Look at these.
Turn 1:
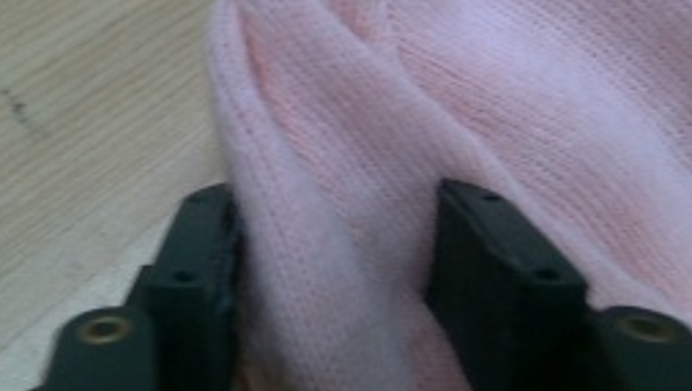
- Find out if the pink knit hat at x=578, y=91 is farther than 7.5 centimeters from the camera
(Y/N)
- Y.
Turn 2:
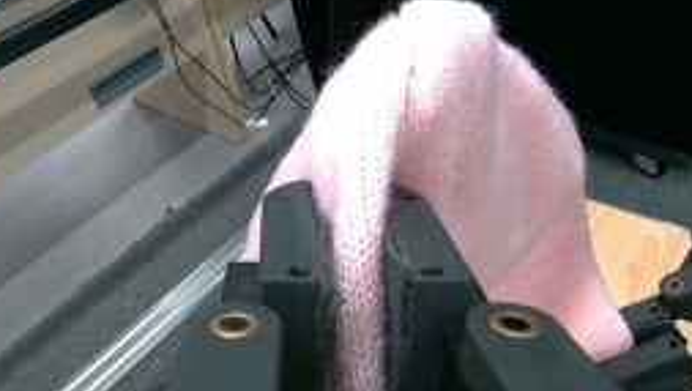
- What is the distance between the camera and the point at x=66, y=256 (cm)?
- Approx. 147.0 centimeters.
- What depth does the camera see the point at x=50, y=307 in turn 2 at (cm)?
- Approx. 134.5 centimeters.
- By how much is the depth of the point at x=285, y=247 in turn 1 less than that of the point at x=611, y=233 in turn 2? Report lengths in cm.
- 47.2 centimeters.
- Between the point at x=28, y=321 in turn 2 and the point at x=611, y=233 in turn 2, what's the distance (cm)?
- Approx. 127.3 centimeters.
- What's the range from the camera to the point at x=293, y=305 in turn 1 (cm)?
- Approx. 9.1 centimeters.
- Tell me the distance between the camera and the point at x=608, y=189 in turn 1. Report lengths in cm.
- Approx. 12.6 centimeters.
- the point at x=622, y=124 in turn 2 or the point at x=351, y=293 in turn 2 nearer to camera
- The point at x=351, y=293 in turn 2.
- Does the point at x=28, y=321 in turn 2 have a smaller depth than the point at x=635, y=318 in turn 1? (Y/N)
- N.
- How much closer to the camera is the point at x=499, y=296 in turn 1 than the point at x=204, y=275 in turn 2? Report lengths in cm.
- 128.9 centimeters.
